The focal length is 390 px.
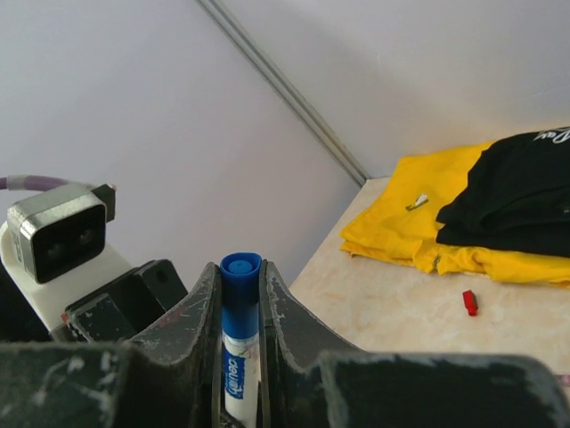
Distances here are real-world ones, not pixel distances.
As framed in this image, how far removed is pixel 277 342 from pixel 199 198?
30.31 inches

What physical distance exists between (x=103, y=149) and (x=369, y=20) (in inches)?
21.29

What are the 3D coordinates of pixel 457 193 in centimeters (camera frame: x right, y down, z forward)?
(28.2, -3.3, 65.6)

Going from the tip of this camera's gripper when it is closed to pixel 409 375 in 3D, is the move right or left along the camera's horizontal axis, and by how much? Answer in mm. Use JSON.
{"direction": "right", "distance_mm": 26}

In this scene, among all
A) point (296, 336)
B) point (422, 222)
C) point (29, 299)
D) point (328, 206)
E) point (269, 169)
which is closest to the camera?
point (296, 336)

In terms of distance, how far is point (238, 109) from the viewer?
2.851ft

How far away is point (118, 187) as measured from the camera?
0.745 m

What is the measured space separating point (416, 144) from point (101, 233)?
724mm

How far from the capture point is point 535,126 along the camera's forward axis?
621mm

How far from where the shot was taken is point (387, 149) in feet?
2.878

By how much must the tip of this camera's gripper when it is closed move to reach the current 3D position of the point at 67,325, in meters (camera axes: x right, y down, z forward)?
(-0.094, 0.035, 0.036)

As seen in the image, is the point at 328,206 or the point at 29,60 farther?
the point at 328,206

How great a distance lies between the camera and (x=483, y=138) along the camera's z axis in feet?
2.298

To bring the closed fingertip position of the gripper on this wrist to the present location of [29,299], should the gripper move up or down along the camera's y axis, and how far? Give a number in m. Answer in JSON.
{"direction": "down", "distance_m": 0.023}

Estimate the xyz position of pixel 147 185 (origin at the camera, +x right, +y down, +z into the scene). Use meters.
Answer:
(-0.283, -0.057, 0.771)

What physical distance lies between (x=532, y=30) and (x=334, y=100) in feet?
1.306

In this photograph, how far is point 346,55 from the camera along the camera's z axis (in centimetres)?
74.4

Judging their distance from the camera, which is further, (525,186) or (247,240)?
(247,240)

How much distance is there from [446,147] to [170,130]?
1.821 ft

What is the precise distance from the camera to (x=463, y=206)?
1.939 ft

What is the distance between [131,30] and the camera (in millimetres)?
763

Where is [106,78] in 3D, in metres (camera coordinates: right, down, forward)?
(-0.355, -0.269, 0.739)

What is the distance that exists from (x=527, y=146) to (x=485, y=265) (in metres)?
0.205

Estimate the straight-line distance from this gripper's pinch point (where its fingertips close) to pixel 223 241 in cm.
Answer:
70.6

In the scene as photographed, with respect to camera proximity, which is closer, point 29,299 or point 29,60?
point 29,299

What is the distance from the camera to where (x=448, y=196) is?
0.667 m

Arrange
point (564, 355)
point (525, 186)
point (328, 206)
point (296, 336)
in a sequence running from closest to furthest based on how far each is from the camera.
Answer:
point (296, 336)
point (564, 355)
point (525, 186)
point (328, 206)
